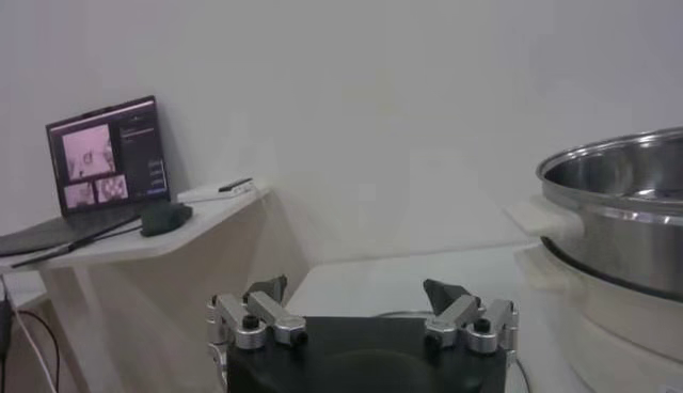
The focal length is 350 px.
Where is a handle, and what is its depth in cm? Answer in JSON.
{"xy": [541, 217], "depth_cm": 31.6}
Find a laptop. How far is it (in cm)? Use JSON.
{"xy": [105, 142], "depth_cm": 88.2}
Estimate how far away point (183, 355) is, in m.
1.00
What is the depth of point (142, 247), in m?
0.51
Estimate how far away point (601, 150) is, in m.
0.42
